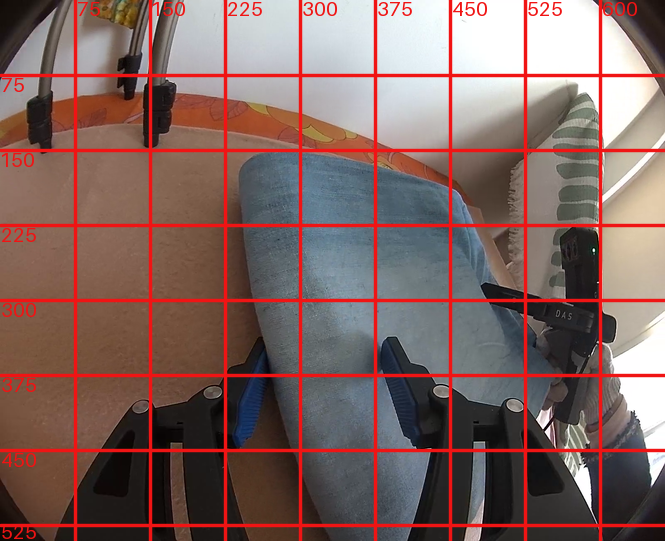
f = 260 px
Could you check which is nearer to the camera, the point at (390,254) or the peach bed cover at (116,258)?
the peach bed cover at (116,258)
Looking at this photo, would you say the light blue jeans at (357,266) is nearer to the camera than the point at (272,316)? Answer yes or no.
no
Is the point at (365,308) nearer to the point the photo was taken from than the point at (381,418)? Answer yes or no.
no
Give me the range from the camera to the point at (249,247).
roughly 11.7 centimetres
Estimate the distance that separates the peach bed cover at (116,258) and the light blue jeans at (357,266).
roughly 12.6 centimetres
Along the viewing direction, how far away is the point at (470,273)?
roughly 19.2 centimetres
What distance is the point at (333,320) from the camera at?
roughly 10.8 centimetres
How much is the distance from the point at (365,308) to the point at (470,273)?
roughly 12.4 centimetres
